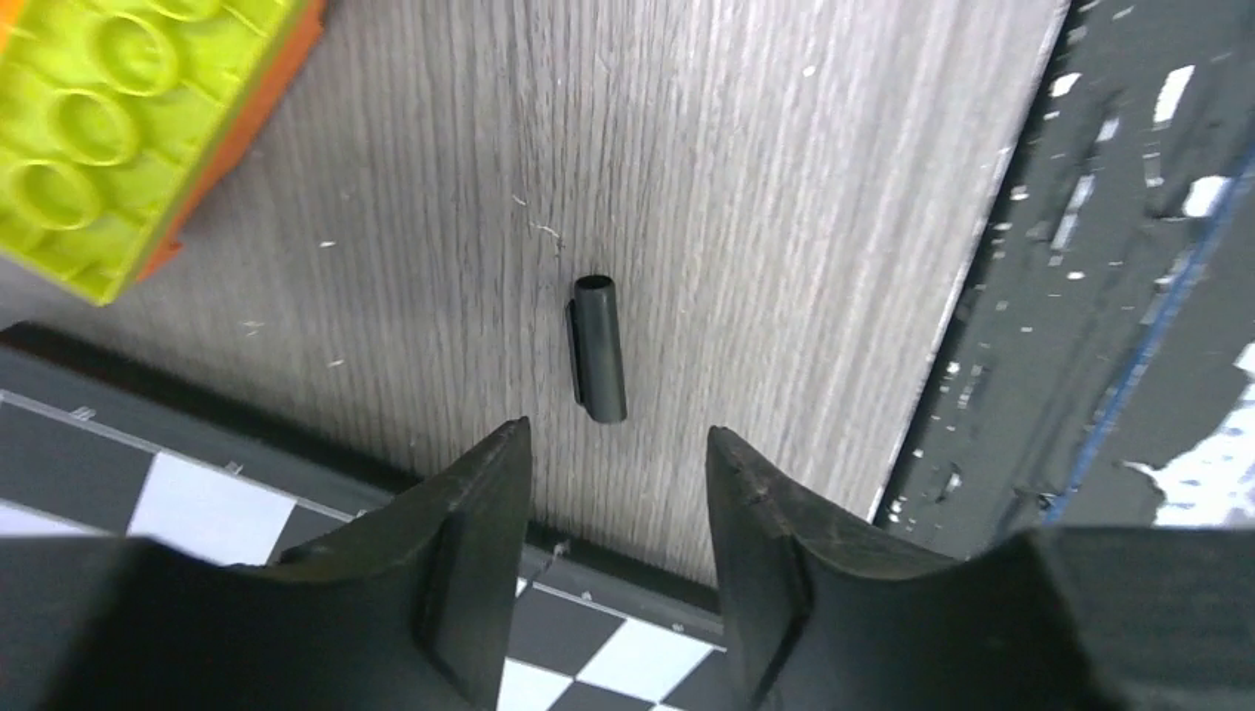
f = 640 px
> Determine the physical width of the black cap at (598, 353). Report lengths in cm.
1.3 centimeters
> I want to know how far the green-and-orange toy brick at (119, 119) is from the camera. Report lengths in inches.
4.4 inches
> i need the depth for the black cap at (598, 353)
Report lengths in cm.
17.2 centimeters
